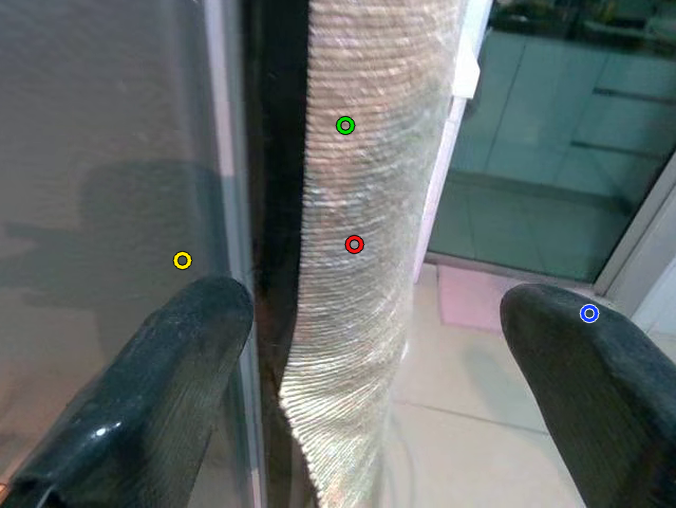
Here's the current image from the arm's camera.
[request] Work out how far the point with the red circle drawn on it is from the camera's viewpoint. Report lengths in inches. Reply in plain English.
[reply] 3.8 in or so.
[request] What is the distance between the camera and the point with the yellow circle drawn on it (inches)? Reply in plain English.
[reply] 4.3 in or so.
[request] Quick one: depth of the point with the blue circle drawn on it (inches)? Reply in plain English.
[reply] It's 3.0 in away.
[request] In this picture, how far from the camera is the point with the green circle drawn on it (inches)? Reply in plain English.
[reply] I'd say 3.1 in.
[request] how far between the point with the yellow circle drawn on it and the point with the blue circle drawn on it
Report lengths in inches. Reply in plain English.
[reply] About 3.6 in apart.
